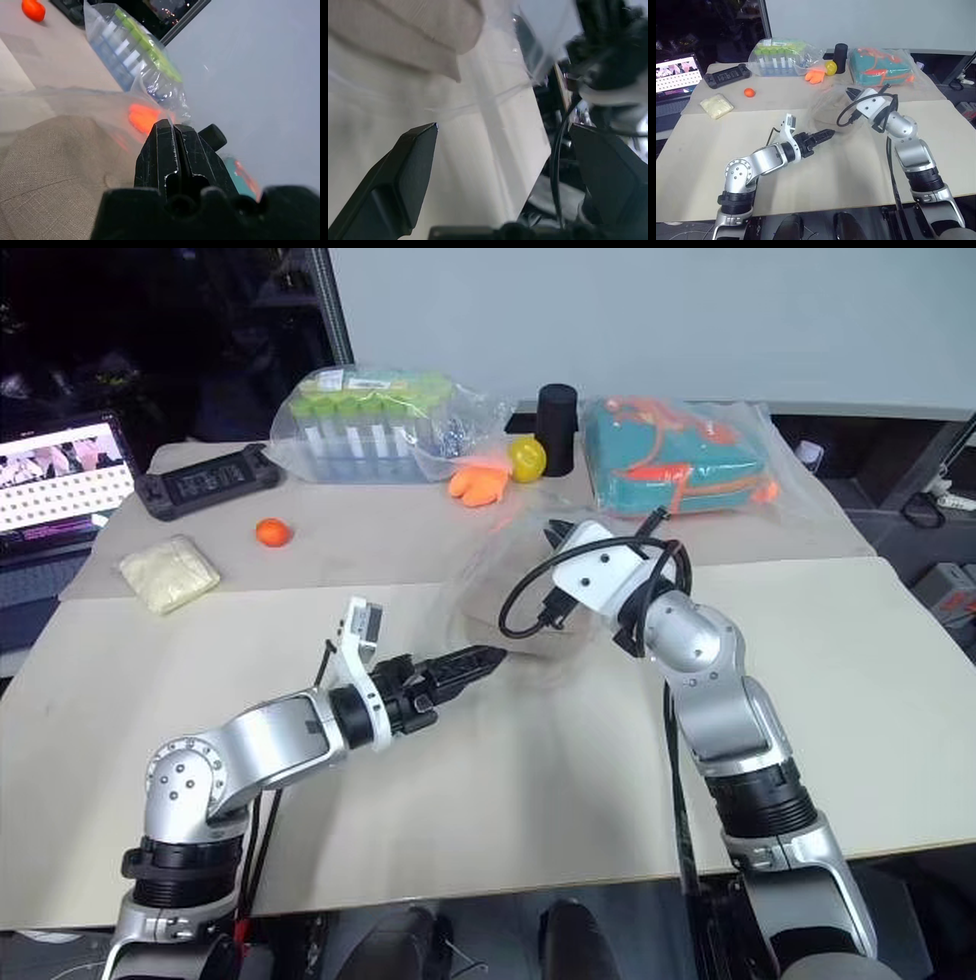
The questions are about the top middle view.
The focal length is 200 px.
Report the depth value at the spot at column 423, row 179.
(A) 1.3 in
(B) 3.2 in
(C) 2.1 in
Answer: (B)
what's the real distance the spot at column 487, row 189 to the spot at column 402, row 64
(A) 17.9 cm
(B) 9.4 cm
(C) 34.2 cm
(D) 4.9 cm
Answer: (A)
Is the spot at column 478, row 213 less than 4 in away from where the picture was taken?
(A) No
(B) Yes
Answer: (A)
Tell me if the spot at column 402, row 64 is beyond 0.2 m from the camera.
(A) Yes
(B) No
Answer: (B)
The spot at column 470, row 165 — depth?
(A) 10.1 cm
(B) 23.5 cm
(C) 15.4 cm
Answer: (B)
